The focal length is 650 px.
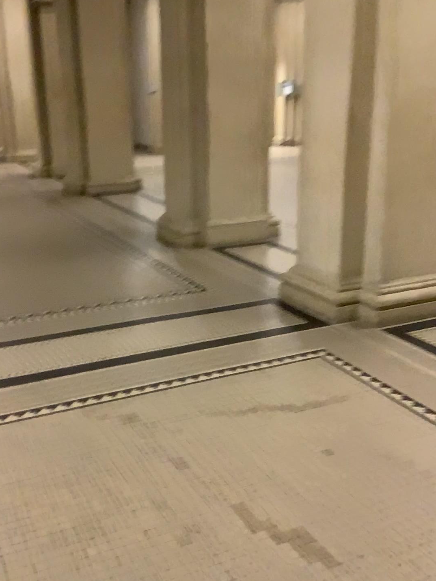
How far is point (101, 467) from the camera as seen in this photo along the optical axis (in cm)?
270

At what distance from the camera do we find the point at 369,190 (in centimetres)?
417

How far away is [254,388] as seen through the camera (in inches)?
135

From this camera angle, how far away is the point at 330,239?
14.8 ft

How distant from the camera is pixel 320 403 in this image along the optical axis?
3269 millimetres

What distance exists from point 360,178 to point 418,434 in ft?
6.05

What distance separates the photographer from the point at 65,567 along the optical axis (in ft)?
6.96

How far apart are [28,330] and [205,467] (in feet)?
6.64

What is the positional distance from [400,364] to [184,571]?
80.4 inches

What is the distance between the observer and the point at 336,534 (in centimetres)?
229

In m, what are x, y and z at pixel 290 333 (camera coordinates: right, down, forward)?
(0.47, 0.28, 4.21)

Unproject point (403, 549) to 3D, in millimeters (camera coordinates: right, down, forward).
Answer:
(623, 874, 2222)

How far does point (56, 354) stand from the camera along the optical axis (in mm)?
3874

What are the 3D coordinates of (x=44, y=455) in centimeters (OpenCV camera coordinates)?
(-75, 71, 279)

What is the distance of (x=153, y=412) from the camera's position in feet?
10.4

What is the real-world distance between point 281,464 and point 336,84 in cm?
258
